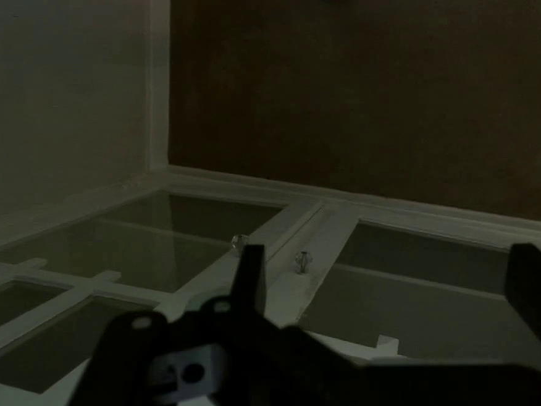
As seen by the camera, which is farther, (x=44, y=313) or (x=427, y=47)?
(x=427, y=47)

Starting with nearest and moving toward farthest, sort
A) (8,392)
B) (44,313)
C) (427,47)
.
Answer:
1. (8,392)
2. (44,313)
3. (427,47)

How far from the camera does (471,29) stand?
1.028 m

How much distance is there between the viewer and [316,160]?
1.235 meters

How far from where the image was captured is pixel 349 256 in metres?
0.923

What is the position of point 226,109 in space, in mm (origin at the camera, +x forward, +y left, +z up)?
(1285, 123, 264)

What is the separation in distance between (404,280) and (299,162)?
52.2cm

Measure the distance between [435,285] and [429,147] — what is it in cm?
43.6

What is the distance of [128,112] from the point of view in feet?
3.983

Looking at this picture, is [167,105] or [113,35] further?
[167,105]

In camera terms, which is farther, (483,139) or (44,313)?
(483,139)

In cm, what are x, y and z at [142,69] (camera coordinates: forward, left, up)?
(123.4, 33.8, 35.6)

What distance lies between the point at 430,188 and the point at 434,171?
0.047 meters

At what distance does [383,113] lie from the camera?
114.1cm

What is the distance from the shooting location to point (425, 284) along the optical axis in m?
0.821

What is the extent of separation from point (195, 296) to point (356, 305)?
28.8cm

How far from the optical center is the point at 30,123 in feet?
3.045

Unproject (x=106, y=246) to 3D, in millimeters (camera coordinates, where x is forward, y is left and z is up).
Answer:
(851, 297, -80)

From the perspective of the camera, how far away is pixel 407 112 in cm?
112.0

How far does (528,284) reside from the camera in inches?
5.54

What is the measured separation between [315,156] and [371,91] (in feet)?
0.750

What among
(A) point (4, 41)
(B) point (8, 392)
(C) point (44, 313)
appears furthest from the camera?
(A) point (4, 41)

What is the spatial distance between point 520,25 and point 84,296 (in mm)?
1039
